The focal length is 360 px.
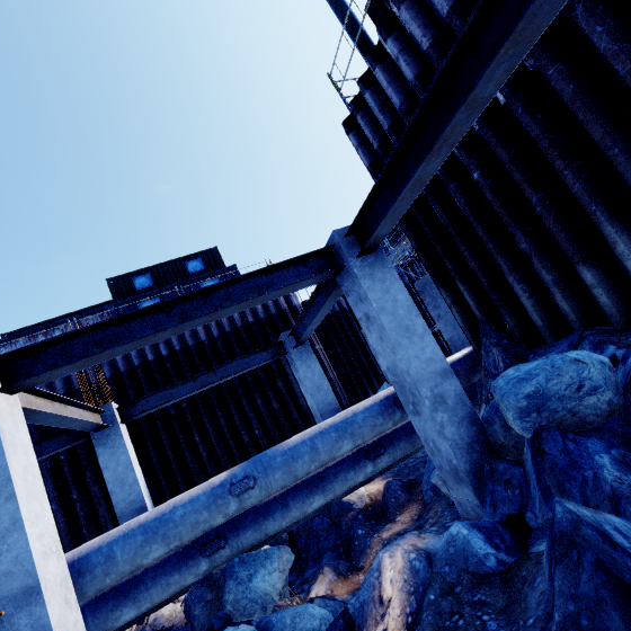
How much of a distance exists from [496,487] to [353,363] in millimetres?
15193

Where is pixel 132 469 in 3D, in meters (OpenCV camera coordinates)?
(-4.10, 3.44, 7.87)

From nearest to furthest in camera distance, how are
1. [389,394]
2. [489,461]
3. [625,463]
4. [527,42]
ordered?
[527,42] → [625,463] → [489,461] → [389,394]

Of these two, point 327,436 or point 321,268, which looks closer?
point 321,268

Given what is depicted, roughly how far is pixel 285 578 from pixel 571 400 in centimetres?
545

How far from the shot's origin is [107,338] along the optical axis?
4.28 m

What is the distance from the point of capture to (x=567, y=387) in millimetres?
3511

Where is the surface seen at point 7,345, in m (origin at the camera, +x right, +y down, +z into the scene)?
(-12.57, 1.22, 14.34)

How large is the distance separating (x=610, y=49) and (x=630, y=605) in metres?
4.89

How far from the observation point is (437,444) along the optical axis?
188 inches

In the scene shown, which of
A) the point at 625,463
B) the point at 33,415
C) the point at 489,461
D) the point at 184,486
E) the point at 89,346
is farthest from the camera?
the point at 184,486

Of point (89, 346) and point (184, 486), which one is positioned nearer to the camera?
point (89, 346)

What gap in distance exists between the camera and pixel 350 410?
6.61 metres

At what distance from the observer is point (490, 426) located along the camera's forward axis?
4.64 m

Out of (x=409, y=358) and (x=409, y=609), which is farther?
(x=409, y=358)

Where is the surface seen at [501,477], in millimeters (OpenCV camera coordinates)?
(2163, 1883, 4208)

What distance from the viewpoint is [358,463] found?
6728 millimetres

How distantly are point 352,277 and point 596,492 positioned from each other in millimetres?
3496

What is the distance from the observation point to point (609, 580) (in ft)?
6.71

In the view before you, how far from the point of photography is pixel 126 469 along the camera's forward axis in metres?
7.85

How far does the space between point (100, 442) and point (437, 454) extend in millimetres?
7214

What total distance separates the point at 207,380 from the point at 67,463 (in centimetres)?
659

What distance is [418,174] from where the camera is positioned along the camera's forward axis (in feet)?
12.0
